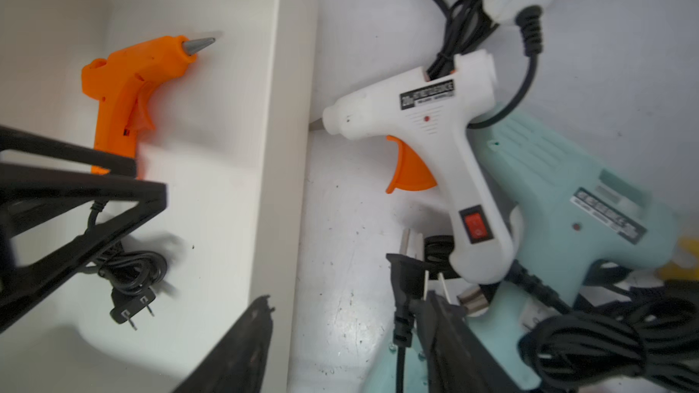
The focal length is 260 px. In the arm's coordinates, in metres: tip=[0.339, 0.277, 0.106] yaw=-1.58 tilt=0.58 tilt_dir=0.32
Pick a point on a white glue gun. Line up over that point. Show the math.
White glue gun: pixel (411, 108)
Spot straight below the gripper: (377, 251)
Error right in the picture ≈ 0.023 m
Error up in the picture ≈ 0.083 m
Picture right, in the arm's axes = (cos(yaw), sin(yaw)) = (cos(-1.58), sin(-1.58)) = (-0.009, -1.000)
Picture up, in the arm's axes = (-sin(yaw), cos(yaw)) = (1.000, -0.009)
Move = error right · picture right + error up · picture up = 0.023 · (-0.009, -1.000) + 0.083 · (1.000, -0.009) = (0.083, -0.024) m
New position = tip + move = (0.339, 0.277) + (0.083, -0.024) = (0.422, 0.253) m
Distance to move = √(0.083² + (-0.024)²) = 0.086 m
Lined up already (within 0.02 m)? 0.086 ≥ 0.02, so no
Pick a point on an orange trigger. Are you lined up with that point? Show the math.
Orange trigger: pixel (411, 178)
Spot straight below the gripper: (377, 251)
Error right in the picture ≈ 0.024 m
Error up in the picture ≈ 0.047 m
Picture right, in the arm's axes = (cos(yaw), sin(yaw)) = (cos(-1.58), sin(-1.58)) = (-0.009, -1.000)
Picture up, in the arm's axes = (-sin(yaw), cos(yaw)) = (1.000, -0.009)
Move = error right · picture right + error up · picture up = 0.024 · (-0.009, -1.000) + 0.047 · (1.000, -0.009) = (0.047, -0.024) m
New position = tip + move = (0.339, 0.277) + (0.047, -0.024) = (0.386, 0.253) m
Distance to move = √(0.047² + (-0.024)²) = 0.053 m
Lined up (within 0.02 m)? 0.053 ≥ 0.02, so no
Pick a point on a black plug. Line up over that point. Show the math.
Black plug: pixel (128, 304)
Spot straight below the gripper: (377, 251)
Error right in the picture ≈ -0.196 m
Error up in the picture ≈ -0.045 m
Picture right, in the arm's axes = (cos(yaw), sin(yaw)) = (cos(-1.58), sin(-1.58)) = (-0.009, -1.000)
Picture up, in the arm's axes = (-sin(yaw), cos(yaw)) = (1.000, -0.009)
Move = error right · picture right + error up · picture up = -0.196 · (-0.009, -1.000) + (-0.045) · (1.000, -0.009) = (-0.043, 0.196) m
New position = tip + move = (0.339, 0.277) + (-0.043, 0.196) = (0.296, 0.473) m
Distance to move = √((-0.043)² + 0.196²) = 0.201 m
Lined up already (within 0.02 m)? 0.201 ≥ 0.02, so no
